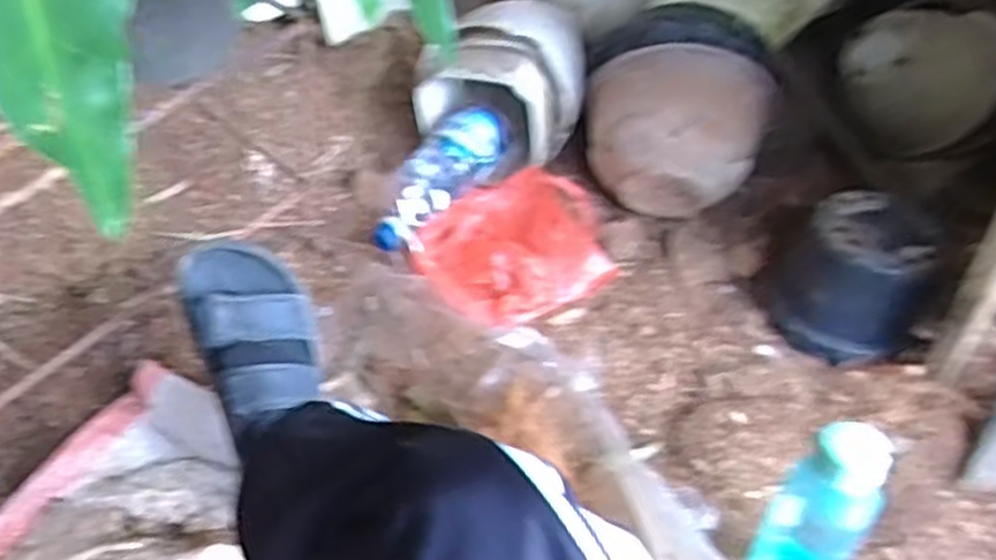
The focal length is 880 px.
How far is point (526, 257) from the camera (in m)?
1.006
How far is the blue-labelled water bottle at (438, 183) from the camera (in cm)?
106.7
